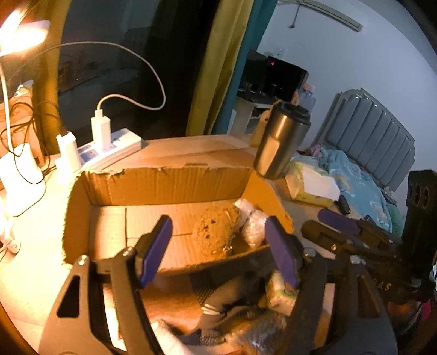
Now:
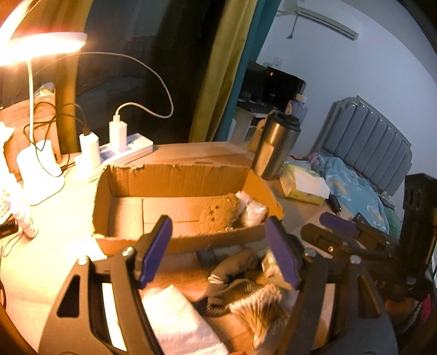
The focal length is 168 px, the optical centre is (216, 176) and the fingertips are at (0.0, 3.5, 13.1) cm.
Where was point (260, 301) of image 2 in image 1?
[262, 333]
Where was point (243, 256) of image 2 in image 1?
[243, 281]
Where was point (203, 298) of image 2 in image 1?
[196, 330]
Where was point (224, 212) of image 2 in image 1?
[222, 228]
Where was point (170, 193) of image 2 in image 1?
[157, 200]
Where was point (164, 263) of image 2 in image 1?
[154, 286]
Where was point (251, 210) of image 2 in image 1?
[254, 222]
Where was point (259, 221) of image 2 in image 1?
[262, 235]
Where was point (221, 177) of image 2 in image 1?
[219, 179]
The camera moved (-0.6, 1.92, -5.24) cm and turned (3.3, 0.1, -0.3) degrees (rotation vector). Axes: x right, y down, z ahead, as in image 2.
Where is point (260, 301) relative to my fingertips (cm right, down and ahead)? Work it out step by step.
Same point in image 1: (262, 333)
Lens distortion: too large to triangulate
Depth by eye ≈ 15.2 cm
Right of the camera ≈ 5.1 cm
Down from the camera ≈ 14.8 cm
From the fingertips = (right, down, depth) − fingertips = (5.1, 14.8, 15.2) − (0.0, 3.5, 13.1) = (5.1, 11.3, 2.1) cm
Would the fingertips close on that exact spot? no
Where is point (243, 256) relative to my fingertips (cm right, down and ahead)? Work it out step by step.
Same point in image 1: (243, 281)
Lens distortion: too large to triangulate
Depth by eye ≈ 19.8 cm
Right of the camera ≈ 3.4 cm
Down from the camera ≈ 10.4 cm
From the fingertips = (right, down, depth) − fingertips = (3.4, 10.4, 19.8) − (0.0, 3.5, 13.1) = (3.4, 6.9, 6.7) cm
Would the fingertips close on that exact spot? no
